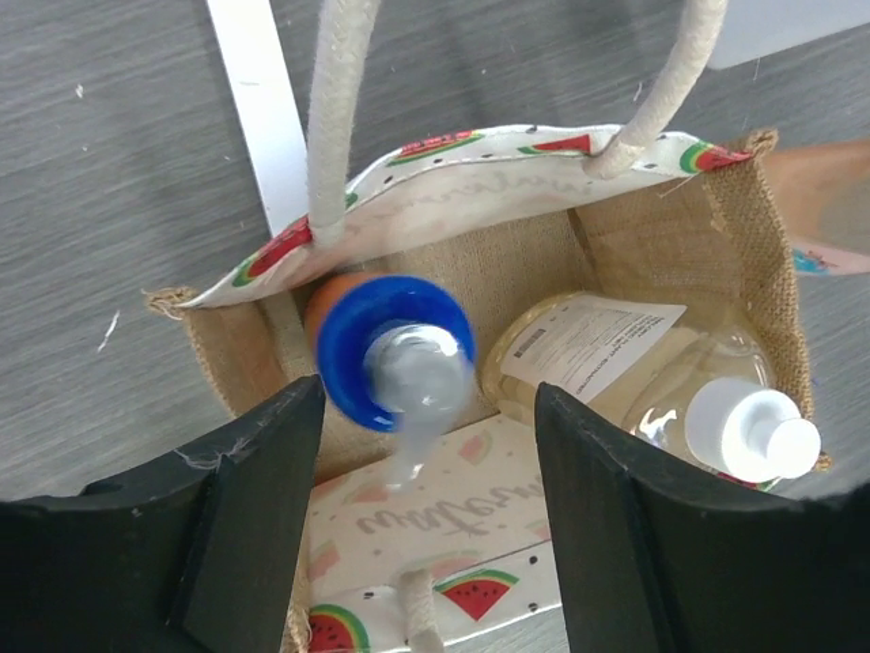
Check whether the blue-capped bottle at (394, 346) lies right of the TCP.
no
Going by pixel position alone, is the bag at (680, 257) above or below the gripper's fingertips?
above
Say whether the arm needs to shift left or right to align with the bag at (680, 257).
right
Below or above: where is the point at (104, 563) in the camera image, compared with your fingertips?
below
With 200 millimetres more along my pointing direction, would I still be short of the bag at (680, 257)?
no
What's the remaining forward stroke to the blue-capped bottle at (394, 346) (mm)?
22 millimetres
